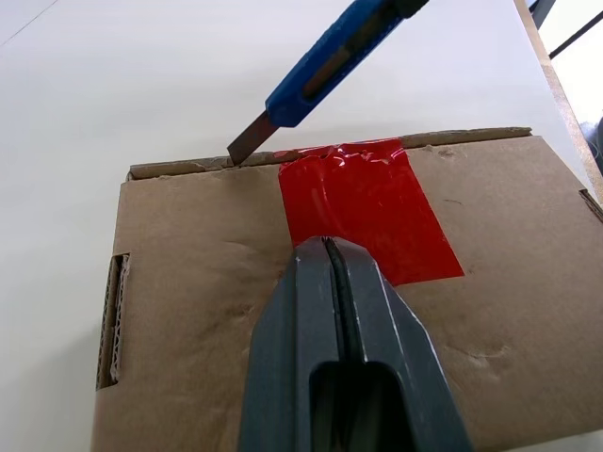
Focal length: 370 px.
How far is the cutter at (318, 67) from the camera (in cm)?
9.9
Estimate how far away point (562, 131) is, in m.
0.210
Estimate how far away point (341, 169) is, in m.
0.122
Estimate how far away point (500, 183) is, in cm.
12.4
